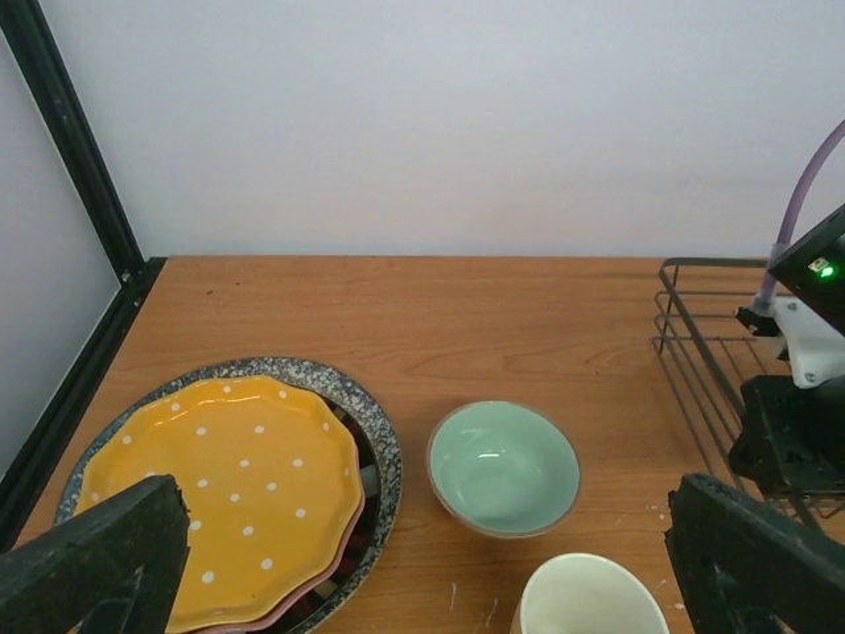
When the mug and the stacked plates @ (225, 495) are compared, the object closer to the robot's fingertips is the mug.
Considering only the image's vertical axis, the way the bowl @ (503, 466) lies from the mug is up.
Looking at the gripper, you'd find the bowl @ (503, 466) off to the right in this shot.
